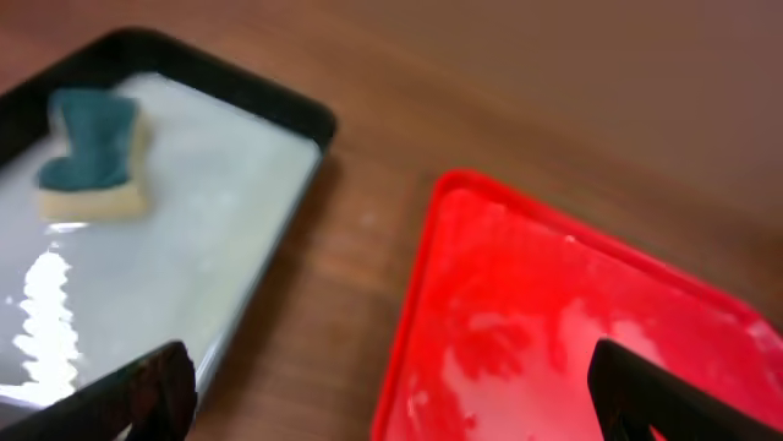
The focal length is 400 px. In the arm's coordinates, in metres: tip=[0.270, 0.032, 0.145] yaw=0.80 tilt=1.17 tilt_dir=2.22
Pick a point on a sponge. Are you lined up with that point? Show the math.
Sponge: pixel (91, 154)
Going straight down, the gripper lands: below the image
Error right in the image ≈ -0.152 m
Error up in the image ≈ 0.149 m
Image right, in the arm's axes = (cos(yaw), sin(yaw)) = (cos(0.80), sin(0.80)) = (0.697, 0.717)
Image up, in the arm's axes = (-sin(yaw), cos(yaw)) = (-0.717, 0.697)
Move = error right * image right + error up * image up = -0.152 * (0.697, 0.717) + 0.149 * (-0.717, 0.697) = (-0.213, -0.005) m
Goal = tip + move = (0.270, 0.032) + (-0.213, -0.005) = (0.057, 0.027) m
Length of the move = sqrt((-0.213)^2 + (-0.005)^2) = 0.213 m
Lined up (within 0.02 m)? 0.213 >= 0.02, so no
